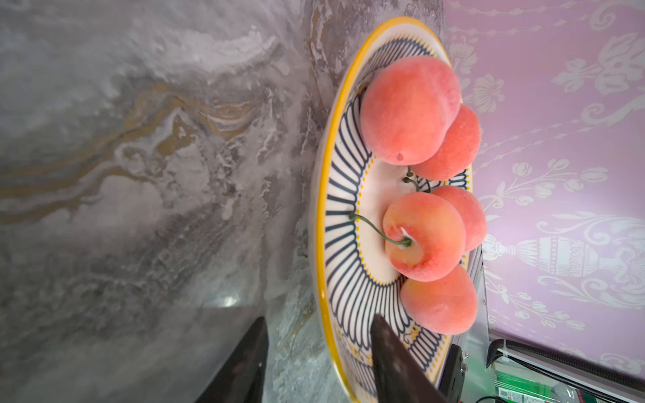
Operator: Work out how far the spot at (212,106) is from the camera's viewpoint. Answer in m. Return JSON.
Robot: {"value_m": 0.081}
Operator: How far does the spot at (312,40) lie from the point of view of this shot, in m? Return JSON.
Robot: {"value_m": 0.115}
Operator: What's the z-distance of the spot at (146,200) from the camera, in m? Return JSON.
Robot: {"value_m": 0.068}
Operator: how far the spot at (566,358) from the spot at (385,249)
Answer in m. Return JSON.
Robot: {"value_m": 0.624}
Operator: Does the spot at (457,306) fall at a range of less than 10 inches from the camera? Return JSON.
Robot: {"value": true}
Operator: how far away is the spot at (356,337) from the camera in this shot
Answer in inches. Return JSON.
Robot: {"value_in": 4.9}
